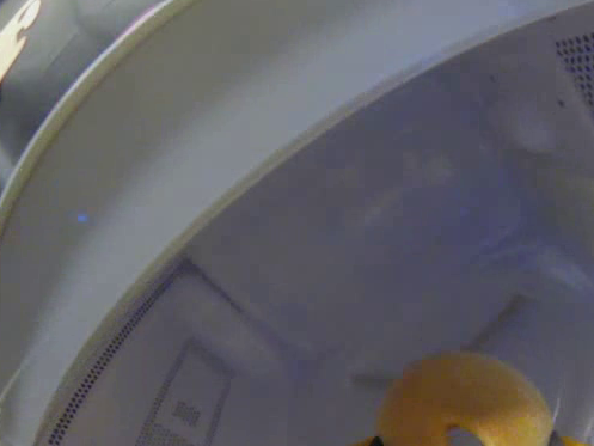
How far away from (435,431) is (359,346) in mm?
182

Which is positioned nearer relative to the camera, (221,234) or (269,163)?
(269,163)

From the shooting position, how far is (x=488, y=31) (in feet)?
0.14

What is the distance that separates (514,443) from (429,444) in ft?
0.10

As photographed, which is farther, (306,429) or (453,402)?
(306,429)

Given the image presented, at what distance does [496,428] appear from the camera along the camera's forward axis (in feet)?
0.31

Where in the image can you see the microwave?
[460,202]

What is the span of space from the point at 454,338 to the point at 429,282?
0.07 meters

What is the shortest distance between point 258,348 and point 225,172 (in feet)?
0.97

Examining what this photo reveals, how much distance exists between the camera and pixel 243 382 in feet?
0.96

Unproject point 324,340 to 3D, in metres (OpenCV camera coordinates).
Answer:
(0.020, 0.113, 0.317)

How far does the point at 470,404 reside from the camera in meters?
0.10

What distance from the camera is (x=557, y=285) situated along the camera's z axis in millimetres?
195

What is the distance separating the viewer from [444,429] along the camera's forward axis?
0.343ft

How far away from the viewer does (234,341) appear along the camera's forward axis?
31.3 centimetres

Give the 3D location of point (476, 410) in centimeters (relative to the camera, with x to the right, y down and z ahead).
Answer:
(5.5, 7.1, 10.1)

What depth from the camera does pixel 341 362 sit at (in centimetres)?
28.4

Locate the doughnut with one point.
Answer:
(466,435)
